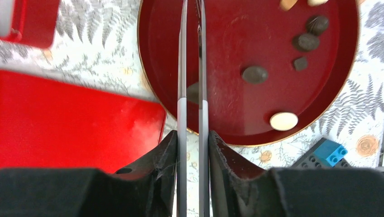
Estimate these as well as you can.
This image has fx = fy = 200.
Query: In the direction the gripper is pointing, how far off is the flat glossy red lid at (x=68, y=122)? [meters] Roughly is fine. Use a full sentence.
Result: To be level with the flat glossy red lid at (x=68, y=122), the gripper must still advance 0.09 meters.
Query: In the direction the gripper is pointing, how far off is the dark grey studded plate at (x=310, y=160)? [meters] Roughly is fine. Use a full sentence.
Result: To be level with the dark grey studded plate at (x=310, y=160), the gripper must still advance 0.06 meters.
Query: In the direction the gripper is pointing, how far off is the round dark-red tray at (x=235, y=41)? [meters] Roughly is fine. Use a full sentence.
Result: To be level with the round dark-red tray at (x=235, y=41), the gripper must still advance 0.18 meters.
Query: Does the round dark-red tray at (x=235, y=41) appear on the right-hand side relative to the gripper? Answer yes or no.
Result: yes
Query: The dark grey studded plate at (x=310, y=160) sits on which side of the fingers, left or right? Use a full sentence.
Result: In the photo, the dark grey studded plate at (x=310, y=160) is found to the right of the gripper.
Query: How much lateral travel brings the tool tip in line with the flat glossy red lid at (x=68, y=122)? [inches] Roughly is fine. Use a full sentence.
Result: The TCP must translate sideways to align with the flat glossy red lid at (x=68, y=122), by 7 inches to the left.
